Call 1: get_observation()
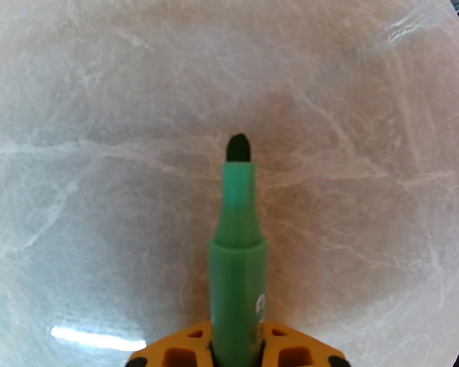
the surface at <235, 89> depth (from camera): 9.3 centimeters
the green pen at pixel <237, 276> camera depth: 5.9 centimeters
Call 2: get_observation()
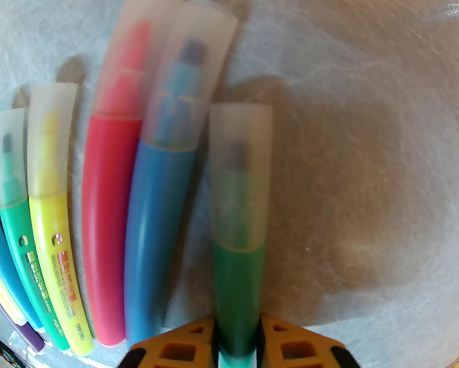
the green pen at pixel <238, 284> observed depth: 6.6 centimeters
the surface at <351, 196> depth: 6.9 centimeters
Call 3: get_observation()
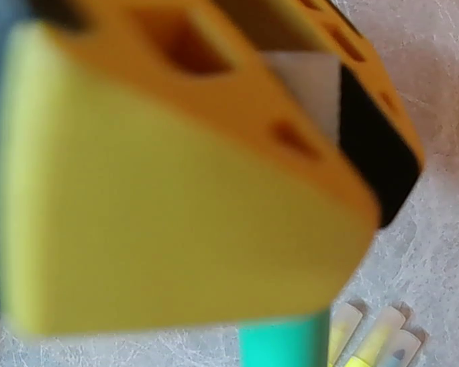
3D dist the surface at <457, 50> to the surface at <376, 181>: 35.2 centimeters
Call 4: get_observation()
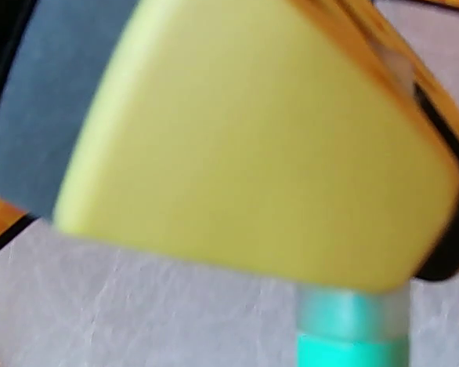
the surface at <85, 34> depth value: 5.3 centimeters
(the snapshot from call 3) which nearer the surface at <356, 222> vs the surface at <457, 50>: the surface at <356, 222>
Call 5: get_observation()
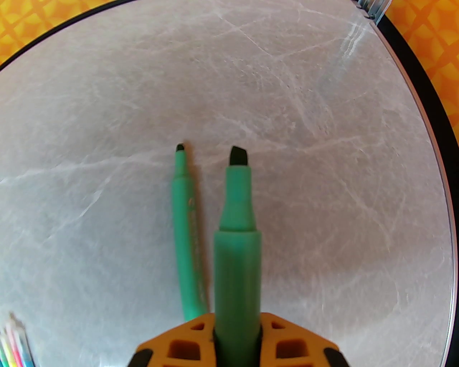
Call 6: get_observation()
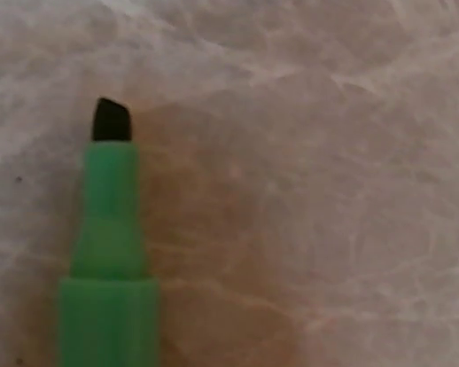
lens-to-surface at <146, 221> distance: 9.4 centimeters
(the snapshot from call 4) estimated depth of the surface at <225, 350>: 35.9 centimeters
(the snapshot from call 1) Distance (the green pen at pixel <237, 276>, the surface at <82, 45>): 10.9 centimeters
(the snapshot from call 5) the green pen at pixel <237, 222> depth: 6.9 centimeters
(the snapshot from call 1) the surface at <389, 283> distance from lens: 10.3 centimeters
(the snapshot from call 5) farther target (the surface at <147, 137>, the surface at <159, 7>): the surface at <159, 7>
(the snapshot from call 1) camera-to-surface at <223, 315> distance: 6.0 centimeters
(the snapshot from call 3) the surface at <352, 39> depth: 8.0 centimeters
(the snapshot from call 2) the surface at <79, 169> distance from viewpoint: 6.6 centimeters
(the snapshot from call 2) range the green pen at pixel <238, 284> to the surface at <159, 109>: 5.1 centimeters
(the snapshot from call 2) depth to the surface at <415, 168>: 6.5 centimeters
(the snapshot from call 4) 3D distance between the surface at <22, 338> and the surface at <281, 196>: 49.1 centimeters
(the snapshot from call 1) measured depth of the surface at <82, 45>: 8.4 centimeters
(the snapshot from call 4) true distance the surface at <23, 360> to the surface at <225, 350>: 21.8 centimeters
